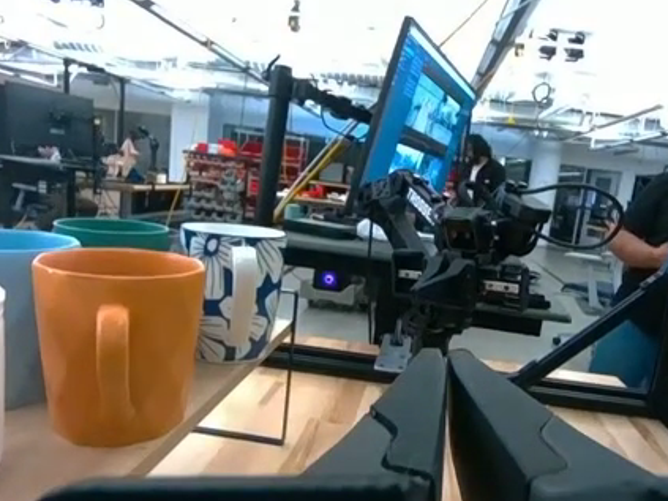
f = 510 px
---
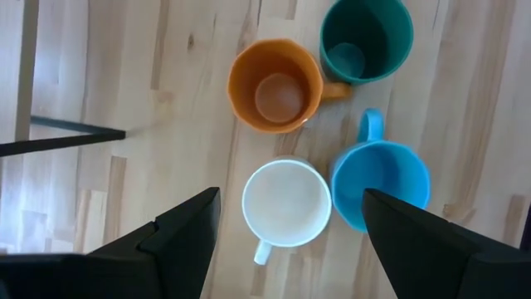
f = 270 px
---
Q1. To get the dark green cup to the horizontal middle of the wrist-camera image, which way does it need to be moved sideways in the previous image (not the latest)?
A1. right

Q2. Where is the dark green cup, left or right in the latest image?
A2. right

